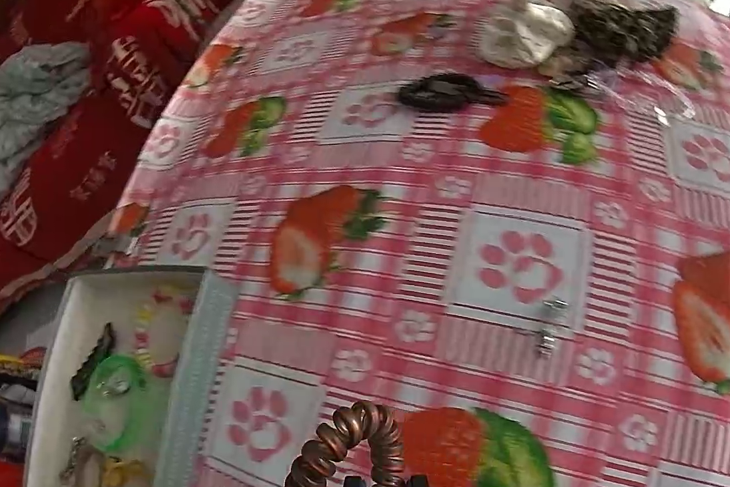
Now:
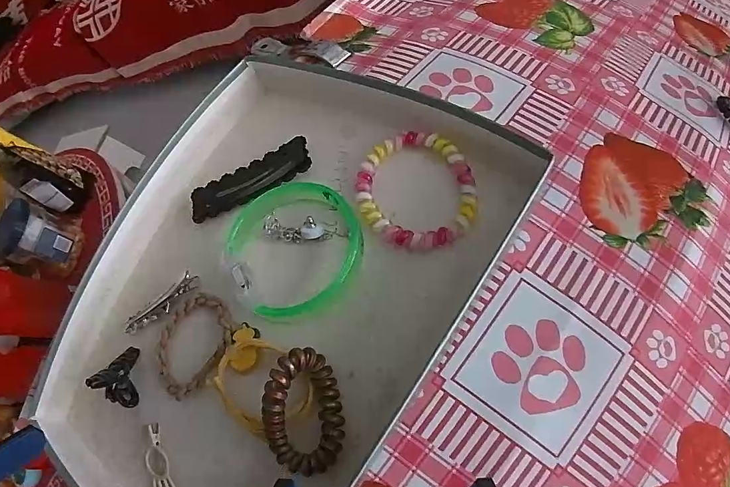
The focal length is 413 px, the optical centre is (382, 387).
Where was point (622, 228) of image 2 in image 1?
[300, 281]
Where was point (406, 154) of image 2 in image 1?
[163, 306]
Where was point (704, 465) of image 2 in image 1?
[440, 450]
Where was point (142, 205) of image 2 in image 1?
[46, 397]
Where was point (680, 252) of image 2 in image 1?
[355, 269]
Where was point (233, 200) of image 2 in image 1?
[88, 379]
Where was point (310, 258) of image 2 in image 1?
[127, 404]
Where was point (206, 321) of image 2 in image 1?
[93, 463]
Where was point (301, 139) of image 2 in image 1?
[109, 325]
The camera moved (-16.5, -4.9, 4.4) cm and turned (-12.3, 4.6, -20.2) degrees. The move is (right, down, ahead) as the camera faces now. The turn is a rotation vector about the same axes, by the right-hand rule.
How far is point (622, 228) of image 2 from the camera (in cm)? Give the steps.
In image 1: (300, 281)
Lens distortion: too large to triangulate
Depth ≈ 18.4 cm
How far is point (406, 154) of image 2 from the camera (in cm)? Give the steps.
In image 1: (163, 306)
Lens distortion: too large to triangulate
Depth ≈ 20.1 cm
